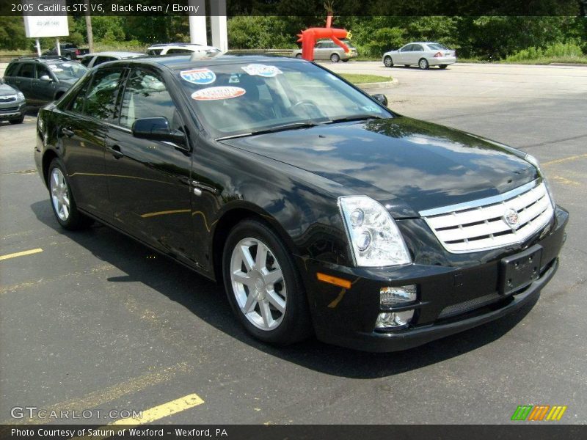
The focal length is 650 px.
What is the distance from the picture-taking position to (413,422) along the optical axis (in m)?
3.11

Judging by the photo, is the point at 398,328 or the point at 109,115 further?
the point at 109,115

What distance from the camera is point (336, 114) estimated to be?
4906mm

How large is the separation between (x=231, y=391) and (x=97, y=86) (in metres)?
3.46

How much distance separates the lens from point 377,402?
3.29 m

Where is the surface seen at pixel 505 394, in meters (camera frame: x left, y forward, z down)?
(-1.08, 3.32, 0.89)

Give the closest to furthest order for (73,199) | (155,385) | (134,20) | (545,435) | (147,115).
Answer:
1. (545,435)
2. (155,385)
3. (147,115)
4. (73,199)
5. (134,20)

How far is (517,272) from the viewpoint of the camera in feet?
11.5

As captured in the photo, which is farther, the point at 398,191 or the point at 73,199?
the point at 73,199

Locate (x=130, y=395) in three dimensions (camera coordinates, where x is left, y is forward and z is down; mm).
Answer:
(859, 3430, 925)

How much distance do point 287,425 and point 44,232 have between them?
429cm

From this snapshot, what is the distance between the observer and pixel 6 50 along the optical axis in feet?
215

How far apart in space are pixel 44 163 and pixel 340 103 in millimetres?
3281

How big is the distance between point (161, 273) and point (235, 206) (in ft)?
5.41

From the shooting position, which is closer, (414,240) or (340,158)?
(414,240)

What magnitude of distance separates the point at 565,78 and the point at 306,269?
79.7 feet

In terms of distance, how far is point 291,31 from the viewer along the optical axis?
208 feet

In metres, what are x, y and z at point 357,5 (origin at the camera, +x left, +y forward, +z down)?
(-5.79, 58.81, -19.36)

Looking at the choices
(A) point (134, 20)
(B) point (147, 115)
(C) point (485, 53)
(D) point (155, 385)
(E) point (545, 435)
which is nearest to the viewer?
(E) point (545, 435)

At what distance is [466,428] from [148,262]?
325 cm

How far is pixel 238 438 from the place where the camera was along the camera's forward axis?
9.96ft

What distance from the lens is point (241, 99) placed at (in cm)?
467

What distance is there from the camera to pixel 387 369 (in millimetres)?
3615
